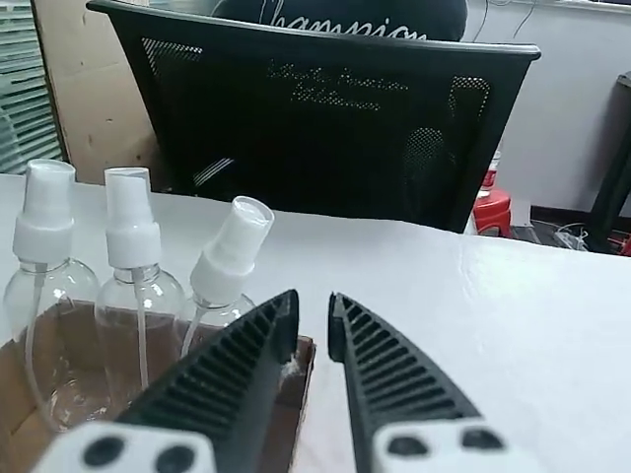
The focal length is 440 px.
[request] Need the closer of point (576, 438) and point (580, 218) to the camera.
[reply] Point (576, 438).
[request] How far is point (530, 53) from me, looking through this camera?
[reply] 408mm.
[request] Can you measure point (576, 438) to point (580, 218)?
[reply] 2069mm.
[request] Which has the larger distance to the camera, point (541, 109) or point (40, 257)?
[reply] Point (541, 109).
